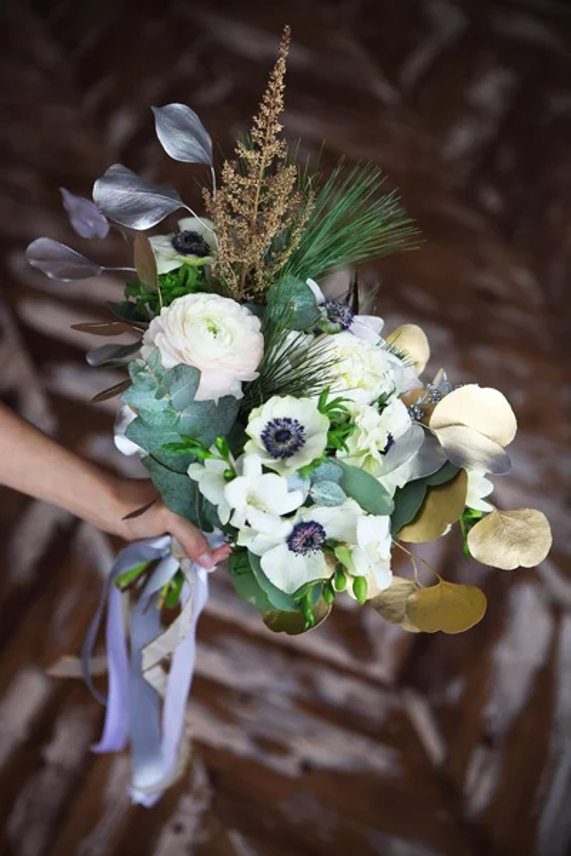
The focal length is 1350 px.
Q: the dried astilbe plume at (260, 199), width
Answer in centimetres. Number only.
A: 6.2
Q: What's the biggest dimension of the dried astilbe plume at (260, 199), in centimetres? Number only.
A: 16.0
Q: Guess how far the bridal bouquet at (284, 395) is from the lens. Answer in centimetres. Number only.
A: 79.2
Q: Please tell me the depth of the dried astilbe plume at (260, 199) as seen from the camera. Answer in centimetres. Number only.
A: 78.5
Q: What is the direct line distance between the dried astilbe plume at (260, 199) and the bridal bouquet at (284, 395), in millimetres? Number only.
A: 115
